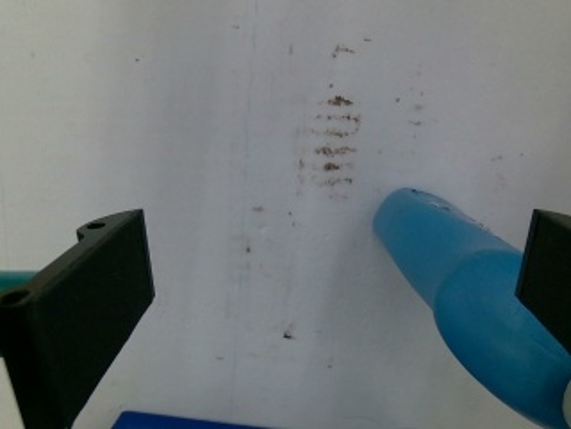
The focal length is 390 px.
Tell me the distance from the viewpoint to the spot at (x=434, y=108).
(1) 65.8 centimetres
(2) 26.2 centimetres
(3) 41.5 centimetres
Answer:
2
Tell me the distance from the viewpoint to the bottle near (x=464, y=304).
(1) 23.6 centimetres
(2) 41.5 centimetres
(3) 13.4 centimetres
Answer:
3
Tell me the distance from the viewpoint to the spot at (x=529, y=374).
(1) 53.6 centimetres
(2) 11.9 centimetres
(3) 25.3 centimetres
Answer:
2
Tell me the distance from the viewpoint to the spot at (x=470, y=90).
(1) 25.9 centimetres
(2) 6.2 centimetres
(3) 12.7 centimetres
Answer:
1
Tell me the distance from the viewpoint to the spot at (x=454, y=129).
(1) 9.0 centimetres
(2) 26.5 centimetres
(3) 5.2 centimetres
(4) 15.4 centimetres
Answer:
2
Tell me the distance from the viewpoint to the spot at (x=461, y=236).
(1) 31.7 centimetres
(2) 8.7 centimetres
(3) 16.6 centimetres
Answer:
3
